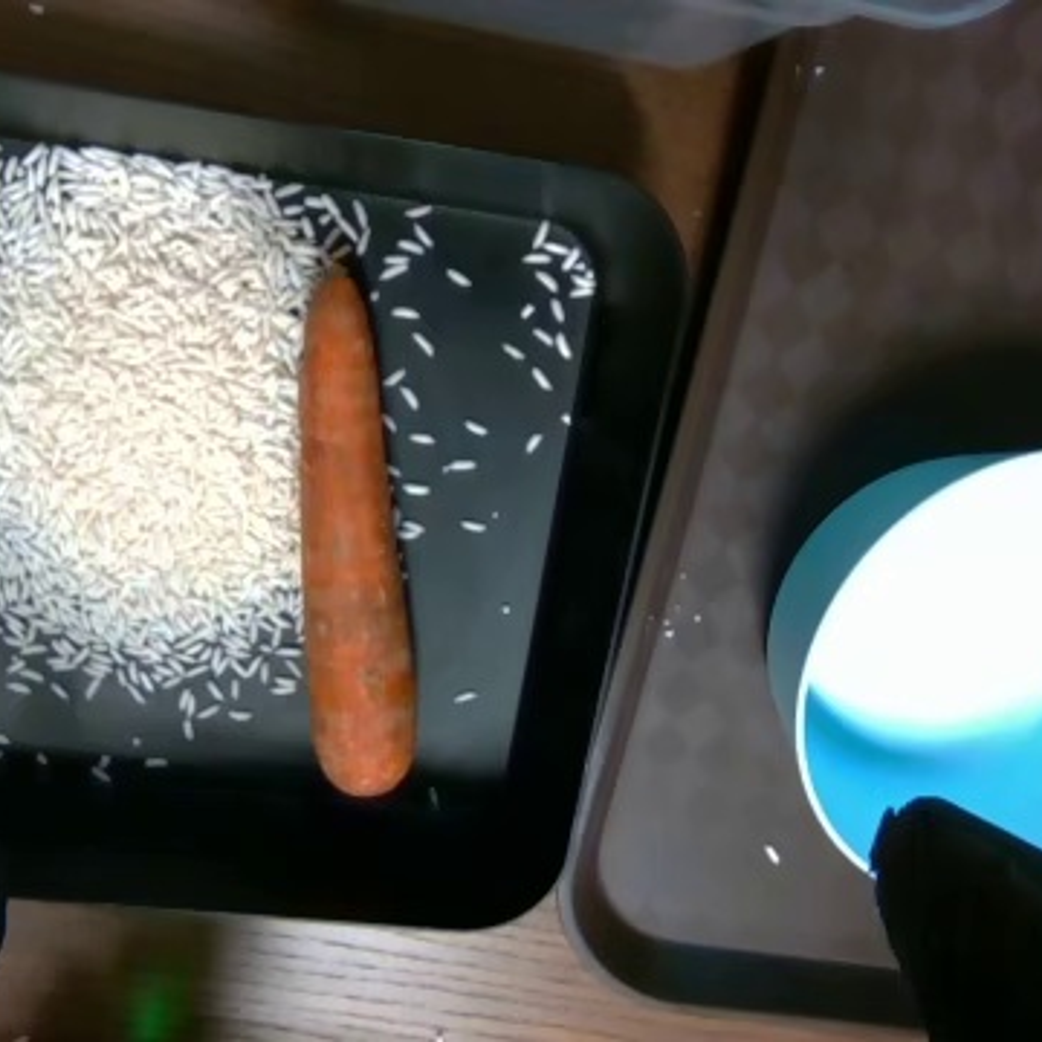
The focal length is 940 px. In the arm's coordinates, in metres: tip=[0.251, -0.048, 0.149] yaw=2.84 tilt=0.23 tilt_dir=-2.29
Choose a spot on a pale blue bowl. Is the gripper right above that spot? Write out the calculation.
Pale blue bowl: pixel (1040, 580)
Going straight down, the gripper lands at: (376, 524)
Gap right in the picture ≈ 0.187 m
Gap up in the picture ≈ -0.022 m
Picture right, in the arm's axes = (cos(yaw), sin(yaw)) = (cos(2.84), sin(2.84)) = (-0.955, 0.297)
Picture up, in the arm's axes = (-sin(yaw), cos(yaw)) = (-0.297, -0.955)
Move = gap right × picture right + gap up × picture up = 0.187 × (-0.955, 0.297) + (-0.022) × (-0.297, -0.955) = (-0.172, 0.077) m
Target = tip + move = (0.251, -0.048) + (-0.172, 0.077) = (0.079, 0.029) m
Distance to move = √((-0.172)² + 0.077²) = 0.188 m
Lined up (within 0.02 m)? 0.188 ≥ 0.02, so no
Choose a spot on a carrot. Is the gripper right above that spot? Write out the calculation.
Carrot: pixel (357, 635)
Going straight down, the gripper lands at: (376, 524)
Gap right in the picture ≈ -0.005 m
Gap up in the picture ≈ -0.027 m
Picture right, in the arm's axes = (cos(yaw), sin(yaw)) = (cos(2.84), sin(2.84)) = (-0.955, 0.297)
Picture up, in the arm's axes = (-sin(yaw), cos(yaw)) = (-0.297, -0.955)
Move = gap right × picture right + gap up × picture up = -0.005 × (-0.955, 0.297) + (-0.027) × (-0.297, -0.955) = (0.013, 0.024) m
Target = tip + move = (0.251, -0.048) + (0.013, 0.024) = (0.264, -0.024) m
Distance to move = √(0.013² + 0.024²) = 0.027 m
Lined up (within 0.02 m)? 0.027 ≥ 0.02, so no
